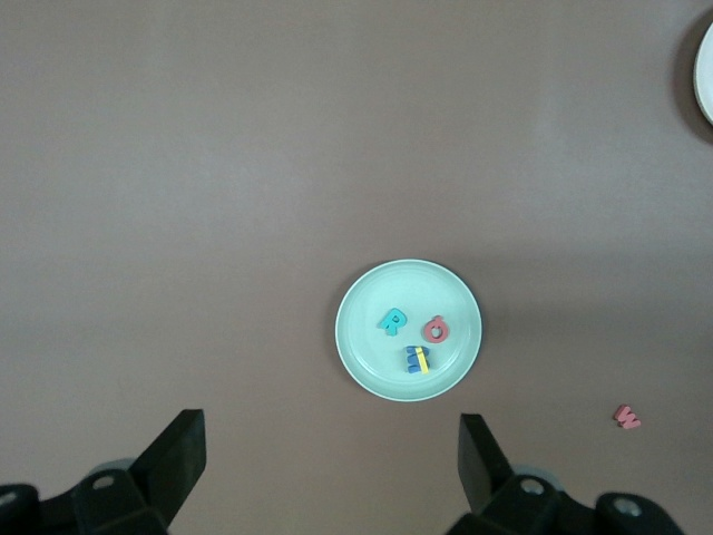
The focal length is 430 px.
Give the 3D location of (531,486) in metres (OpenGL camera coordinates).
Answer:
(0.042, -0.052, -0.104)

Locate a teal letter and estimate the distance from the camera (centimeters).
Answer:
(392, 321), 60.2 centimeters

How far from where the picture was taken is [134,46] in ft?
1.849

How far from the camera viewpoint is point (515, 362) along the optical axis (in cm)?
61.9

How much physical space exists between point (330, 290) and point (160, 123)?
1.052ft

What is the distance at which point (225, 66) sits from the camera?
567 millimetres

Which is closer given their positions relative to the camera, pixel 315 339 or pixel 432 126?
pixel 432 126

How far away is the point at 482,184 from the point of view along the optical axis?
0.587 m

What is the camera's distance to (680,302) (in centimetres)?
60.8

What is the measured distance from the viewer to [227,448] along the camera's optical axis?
0.636 m

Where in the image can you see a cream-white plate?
(705, 67)

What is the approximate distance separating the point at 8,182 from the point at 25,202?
0.033 meters

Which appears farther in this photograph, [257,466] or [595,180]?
[257,466]

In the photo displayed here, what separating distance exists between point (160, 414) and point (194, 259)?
0.236 meters

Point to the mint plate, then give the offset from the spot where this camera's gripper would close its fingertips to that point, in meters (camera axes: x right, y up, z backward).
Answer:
(368, 346), offset (0.022, -0.042, -0.447)

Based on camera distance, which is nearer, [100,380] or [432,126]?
[432,126]

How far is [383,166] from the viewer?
584mm

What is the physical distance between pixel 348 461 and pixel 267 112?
51.0 cm

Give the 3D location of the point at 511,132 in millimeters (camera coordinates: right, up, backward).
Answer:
(204, 188, -578)

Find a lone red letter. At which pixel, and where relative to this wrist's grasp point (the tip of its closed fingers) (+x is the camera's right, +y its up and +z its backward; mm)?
[628,417], offset (403, -150, -460)

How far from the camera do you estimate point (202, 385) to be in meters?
0.623
